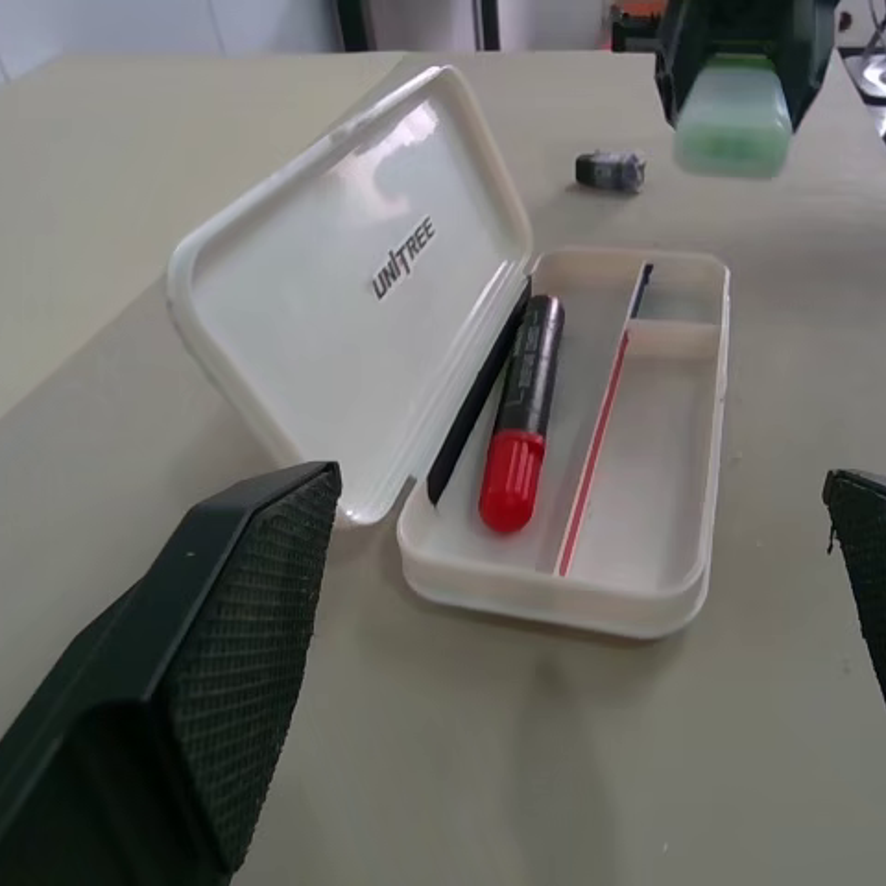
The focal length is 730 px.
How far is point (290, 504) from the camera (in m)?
0.085
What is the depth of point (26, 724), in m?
0.055
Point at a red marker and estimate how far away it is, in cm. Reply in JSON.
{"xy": [528, 386], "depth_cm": 25.9}
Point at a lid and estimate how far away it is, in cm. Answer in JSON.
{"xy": [344, 299], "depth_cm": 21.3}
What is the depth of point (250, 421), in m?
0.180
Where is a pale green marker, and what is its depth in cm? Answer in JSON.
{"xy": [733, 130], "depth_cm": 22.2}
